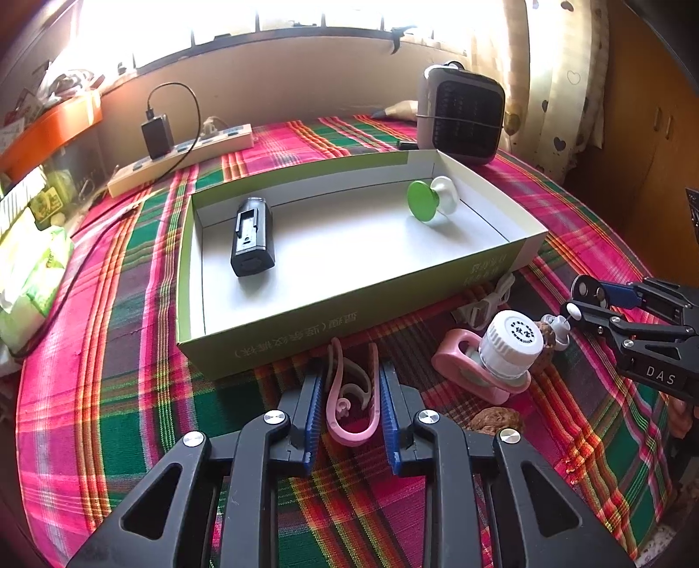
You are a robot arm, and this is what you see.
Q1. Distance between the point at (475, 403) and the point at (545, 129) please
In centimeters, please. A rough figure will do.
A1. 93 cm

Q2. Am I right that the point at (137, 388) is closer to the camera than the point at (193, 238), or not? True or false?
A2. True

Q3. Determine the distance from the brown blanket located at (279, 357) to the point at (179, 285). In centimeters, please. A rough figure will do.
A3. This image doesn't seem to have a brown blanket in it.

Q4. How much farther from the camera is the power strip located at (183, 153) than the point at (315, 164) in centimeters? A rough figure will do.
A4. 9 cm

Q5. What's the distance from my viewpoint to the pink holder located at (462, 362) in centimeters? A rough figure will do.
A5. 11 cm

Q6. Give a pixel on a white bottle, and its distance along the optical axis in centimeters.
A6. (511, 344), 9 cm

